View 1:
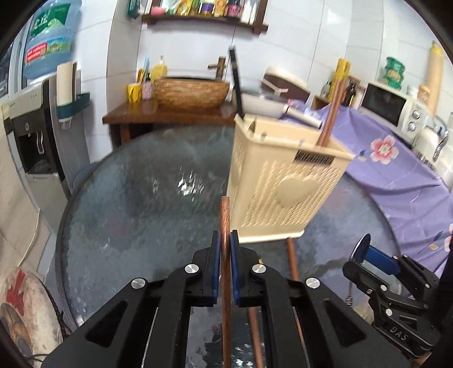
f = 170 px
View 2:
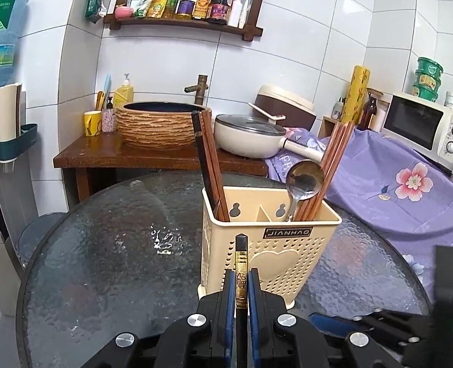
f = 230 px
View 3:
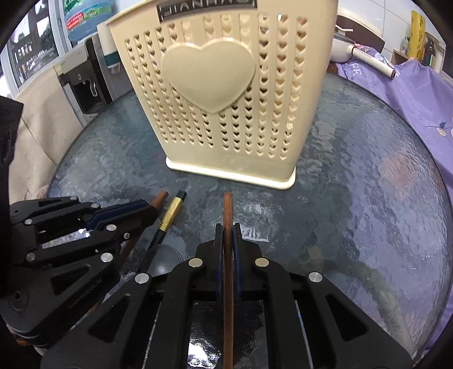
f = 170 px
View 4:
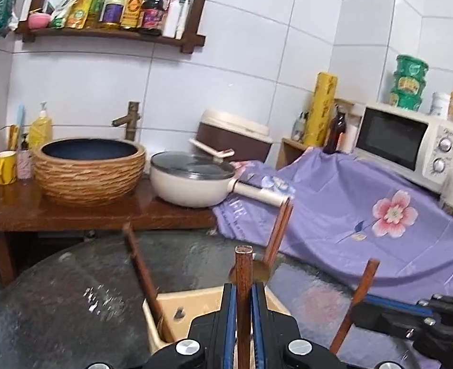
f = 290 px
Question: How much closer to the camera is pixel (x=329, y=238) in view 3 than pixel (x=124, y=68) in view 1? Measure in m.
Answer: 0.523 metres

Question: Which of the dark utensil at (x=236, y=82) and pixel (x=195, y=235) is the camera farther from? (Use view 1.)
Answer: pixel (x=195, y=235)

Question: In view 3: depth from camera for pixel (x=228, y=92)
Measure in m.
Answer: about 0.094 metres

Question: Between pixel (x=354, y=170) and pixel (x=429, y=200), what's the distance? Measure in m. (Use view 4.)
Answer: about 0.332 metres

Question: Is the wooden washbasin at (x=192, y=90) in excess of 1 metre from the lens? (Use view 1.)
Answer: no

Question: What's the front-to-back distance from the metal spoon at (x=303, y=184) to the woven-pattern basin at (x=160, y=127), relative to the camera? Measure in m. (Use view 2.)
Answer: about 0.487 metres

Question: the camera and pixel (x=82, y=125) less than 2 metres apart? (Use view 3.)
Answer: yes

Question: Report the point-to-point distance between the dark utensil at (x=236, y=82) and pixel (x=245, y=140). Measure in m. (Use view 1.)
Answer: about 0.069 metres

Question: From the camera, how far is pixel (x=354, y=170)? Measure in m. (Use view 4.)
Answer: about 1.033 metres

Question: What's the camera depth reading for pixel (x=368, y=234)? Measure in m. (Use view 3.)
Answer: about 0.118 metres

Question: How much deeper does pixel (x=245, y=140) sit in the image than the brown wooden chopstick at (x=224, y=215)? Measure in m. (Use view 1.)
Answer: about 0.022 metres

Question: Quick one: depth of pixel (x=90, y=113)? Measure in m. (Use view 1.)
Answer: about 0.599 metres

